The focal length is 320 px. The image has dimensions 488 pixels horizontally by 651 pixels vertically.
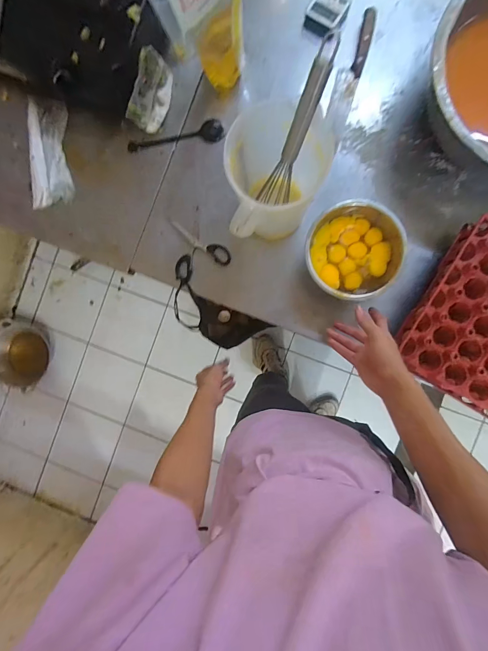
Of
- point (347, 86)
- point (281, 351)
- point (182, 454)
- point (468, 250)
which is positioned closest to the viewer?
point (182, 454)

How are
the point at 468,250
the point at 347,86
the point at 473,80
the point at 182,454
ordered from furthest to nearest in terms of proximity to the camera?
the point at 473,80 → the point at 347,86 → the point at 468,250 → the point at 182,454

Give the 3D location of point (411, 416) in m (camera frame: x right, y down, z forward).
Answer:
(0.228, 0.123, 0.440)

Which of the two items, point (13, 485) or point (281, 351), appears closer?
point (281, 351)

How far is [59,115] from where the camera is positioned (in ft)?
2.220

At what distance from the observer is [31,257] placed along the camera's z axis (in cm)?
163.5

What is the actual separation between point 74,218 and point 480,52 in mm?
917

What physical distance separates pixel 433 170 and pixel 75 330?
163.2 cm

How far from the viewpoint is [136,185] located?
68.1 cm

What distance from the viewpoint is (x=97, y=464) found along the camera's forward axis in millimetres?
1732

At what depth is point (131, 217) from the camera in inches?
26.76

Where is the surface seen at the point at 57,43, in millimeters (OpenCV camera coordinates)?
(-372, -561, 641)

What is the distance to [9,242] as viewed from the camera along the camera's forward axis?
58.91 inches

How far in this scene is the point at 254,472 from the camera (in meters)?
0.446

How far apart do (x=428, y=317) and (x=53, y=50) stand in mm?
882

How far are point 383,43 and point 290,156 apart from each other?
1.231ft

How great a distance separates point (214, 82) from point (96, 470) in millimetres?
1823

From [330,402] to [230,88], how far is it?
4.114 ft

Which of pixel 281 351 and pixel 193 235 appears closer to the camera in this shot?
pixel 193 235

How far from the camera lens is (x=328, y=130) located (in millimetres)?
640

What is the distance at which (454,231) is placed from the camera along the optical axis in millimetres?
640

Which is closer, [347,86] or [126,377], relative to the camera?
[347,86]

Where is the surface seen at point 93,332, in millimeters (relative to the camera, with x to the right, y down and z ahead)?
(-771, 35, 1655)
